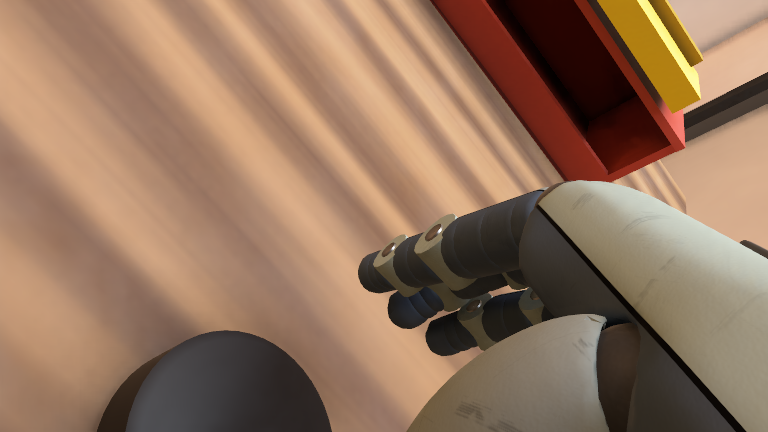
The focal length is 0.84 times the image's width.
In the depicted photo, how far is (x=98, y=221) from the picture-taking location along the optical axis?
19.3cm

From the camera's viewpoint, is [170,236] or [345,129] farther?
[345,129]

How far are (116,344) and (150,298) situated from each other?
18mm

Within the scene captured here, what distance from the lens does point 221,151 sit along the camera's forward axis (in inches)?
9.47

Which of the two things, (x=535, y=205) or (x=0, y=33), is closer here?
(x=535, y=205)

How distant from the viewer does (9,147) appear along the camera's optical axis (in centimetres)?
18.3

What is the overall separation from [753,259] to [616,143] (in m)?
0.433

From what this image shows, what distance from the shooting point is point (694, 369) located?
66 millimetres

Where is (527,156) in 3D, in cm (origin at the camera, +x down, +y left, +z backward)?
(-4.0, -9.7, -44.2)

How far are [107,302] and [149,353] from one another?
0.019 m

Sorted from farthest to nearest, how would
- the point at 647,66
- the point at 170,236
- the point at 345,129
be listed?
the point at 647,66
the point at 345,129
the point at 170,236

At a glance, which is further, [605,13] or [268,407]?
[605,13]

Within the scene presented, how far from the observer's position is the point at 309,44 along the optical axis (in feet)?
1.016

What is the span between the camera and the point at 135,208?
20.4 centimetres

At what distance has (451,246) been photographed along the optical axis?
0.477ft

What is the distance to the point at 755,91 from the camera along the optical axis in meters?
1.335

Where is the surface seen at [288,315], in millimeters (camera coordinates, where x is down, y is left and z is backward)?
(35, 34, -232)

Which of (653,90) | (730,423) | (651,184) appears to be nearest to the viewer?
(730,423)

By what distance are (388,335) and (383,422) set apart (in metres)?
0.036

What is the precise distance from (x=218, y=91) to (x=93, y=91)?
0.052m

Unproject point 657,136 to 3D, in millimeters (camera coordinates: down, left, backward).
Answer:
(-55, -190, -454)

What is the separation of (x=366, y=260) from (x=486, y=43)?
0.957 feet

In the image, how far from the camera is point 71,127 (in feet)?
0.655
